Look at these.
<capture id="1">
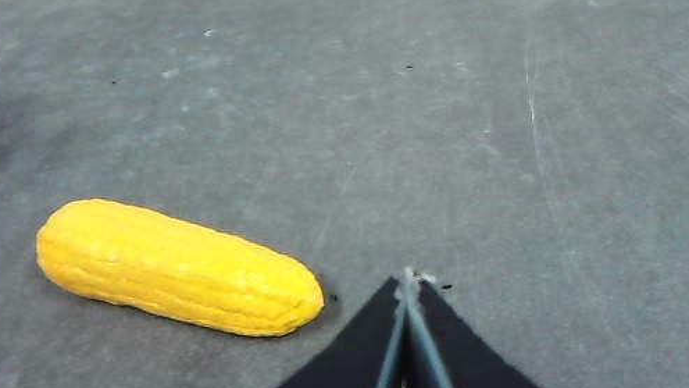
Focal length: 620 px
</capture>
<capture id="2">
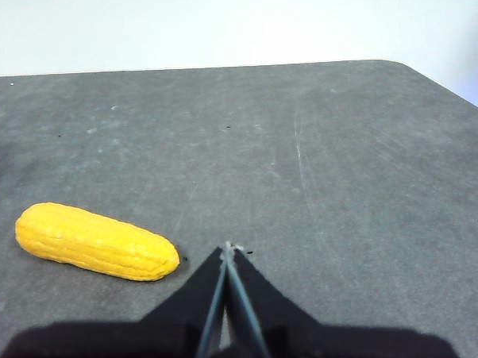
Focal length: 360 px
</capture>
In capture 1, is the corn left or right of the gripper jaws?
Left.
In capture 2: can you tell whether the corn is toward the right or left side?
Left.
